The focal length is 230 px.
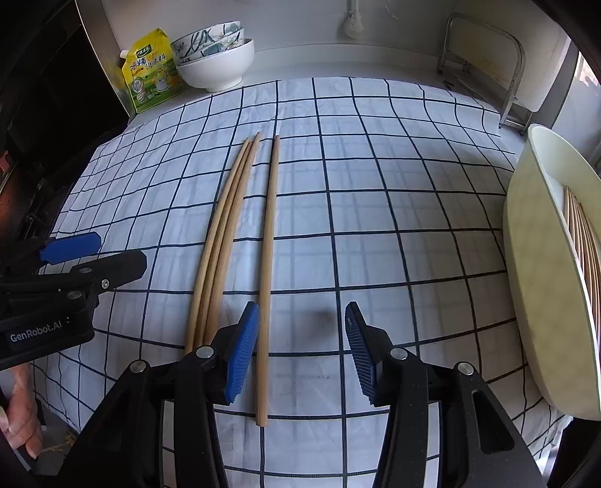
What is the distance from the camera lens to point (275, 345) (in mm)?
129

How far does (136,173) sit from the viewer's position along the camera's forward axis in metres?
0.221

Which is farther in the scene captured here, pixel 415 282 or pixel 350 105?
pixel 350 105

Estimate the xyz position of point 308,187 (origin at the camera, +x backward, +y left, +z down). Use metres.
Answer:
(-0.177, -0.005, -0.054)

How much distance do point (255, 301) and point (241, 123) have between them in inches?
8.16

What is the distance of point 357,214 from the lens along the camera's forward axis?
16.2cm

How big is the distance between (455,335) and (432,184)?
12.4 centimetres

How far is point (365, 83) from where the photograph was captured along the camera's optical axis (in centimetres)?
22.0

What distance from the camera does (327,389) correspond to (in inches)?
4.51

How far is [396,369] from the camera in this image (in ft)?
0.224

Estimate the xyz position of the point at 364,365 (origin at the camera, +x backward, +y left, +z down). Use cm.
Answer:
(-7.9, -2.4, 4.1)

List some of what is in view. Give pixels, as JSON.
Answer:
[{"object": "yellow seasoning pouch", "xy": [152, 75]}, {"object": "cream oval dish", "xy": [533, 263]}, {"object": "metal rack", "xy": [519, 65]}]

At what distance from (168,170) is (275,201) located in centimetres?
14.0

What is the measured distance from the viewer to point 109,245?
17.7cm

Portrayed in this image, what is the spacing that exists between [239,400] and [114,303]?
0.451 feet

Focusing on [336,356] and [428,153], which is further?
[428,153]

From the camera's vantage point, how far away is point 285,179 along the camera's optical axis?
0.602 ft

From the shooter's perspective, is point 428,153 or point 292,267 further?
point 428,153
